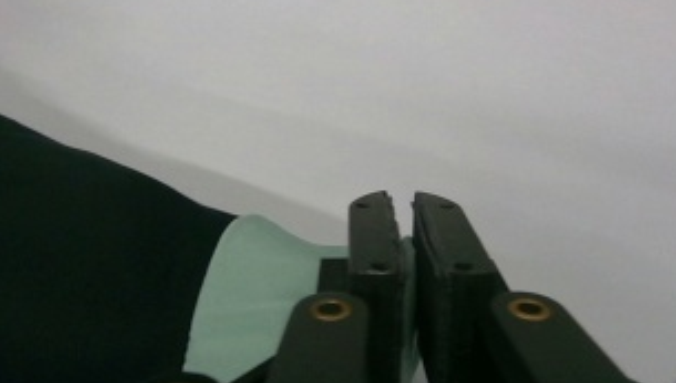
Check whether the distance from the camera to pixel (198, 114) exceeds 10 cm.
yes
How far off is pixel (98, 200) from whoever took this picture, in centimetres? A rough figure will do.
Maybe 18 cm.
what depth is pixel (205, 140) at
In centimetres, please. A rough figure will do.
Around 21 cm.
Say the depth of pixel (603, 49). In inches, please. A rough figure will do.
8 in or so.
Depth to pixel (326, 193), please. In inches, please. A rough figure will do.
Depth: 7 in.
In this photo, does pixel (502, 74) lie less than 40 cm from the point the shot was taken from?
yes
